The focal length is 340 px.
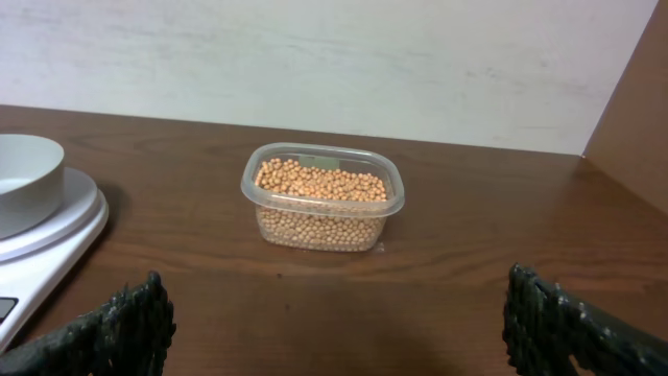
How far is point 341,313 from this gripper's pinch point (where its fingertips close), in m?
0.208

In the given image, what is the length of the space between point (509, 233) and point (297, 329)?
0.290m

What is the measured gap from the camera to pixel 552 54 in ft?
1.859

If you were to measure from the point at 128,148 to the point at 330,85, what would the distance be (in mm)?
326

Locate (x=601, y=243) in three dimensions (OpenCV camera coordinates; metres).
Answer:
(0.336, 0.071, 0.416)

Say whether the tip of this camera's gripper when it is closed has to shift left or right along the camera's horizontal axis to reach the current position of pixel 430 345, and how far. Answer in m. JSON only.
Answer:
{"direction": "right", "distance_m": 0.081}

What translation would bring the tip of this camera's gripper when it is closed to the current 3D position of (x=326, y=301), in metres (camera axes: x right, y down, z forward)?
(-0.004, 0.067, 0.204)

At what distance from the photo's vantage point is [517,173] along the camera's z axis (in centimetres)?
56.2

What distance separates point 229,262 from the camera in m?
0.324

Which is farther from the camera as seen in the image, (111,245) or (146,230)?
(146,230)

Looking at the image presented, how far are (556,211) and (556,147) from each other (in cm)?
25.1

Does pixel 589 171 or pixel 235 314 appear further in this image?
pixel 589 171

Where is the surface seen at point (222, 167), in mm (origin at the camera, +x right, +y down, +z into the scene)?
(-151, -26, 473)

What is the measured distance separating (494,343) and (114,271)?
0.335 metres

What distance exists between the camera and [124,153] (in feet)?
1.573

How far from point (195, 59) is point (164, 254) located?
346mm

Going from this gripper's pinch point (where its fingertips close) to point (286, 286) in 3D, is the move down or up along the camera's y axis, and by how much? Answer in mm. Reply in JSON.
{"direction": "down", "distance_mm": 56}

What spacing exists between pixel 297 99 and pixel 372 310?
1.298 ft

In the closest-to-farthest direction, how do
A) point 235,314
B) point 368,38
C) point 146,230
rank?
point 235,314 → point 146,230 → point 368,38

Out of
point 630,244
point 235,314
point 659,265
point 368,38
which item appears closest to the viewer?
point 235,314

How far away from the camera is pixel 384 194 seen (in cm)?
36.0

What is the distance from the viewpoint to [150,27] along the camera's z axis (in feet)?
1.670

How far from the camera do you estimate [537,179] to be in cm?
55.1

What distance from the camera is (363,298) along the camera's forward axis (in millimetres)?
305

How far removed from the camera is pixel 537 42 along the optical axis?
0.555 meters

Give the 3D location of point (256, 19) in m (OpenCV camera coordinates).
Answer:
(-0.113, -0.253, 0.511)

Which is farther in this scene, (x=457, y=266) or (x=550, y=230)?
(x=550, y=230)
